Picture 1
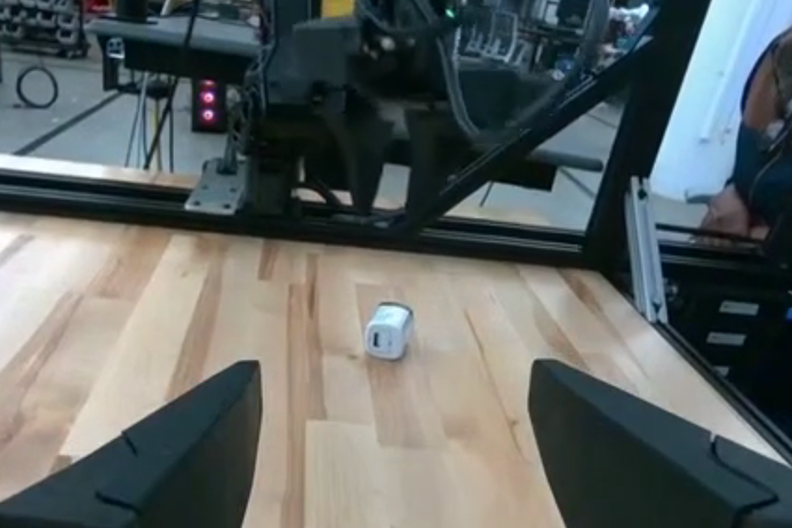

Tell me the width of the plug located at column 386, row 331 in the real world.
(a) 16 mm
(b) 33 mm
(b) 33 mm
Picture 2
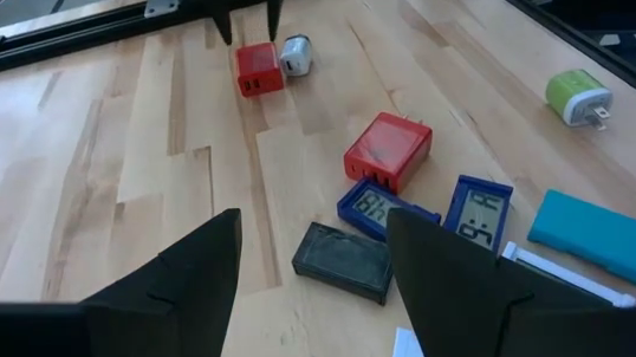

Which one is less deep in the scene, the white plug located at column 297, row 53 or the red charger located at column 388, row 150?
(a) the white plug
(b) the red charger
(b) the red charger
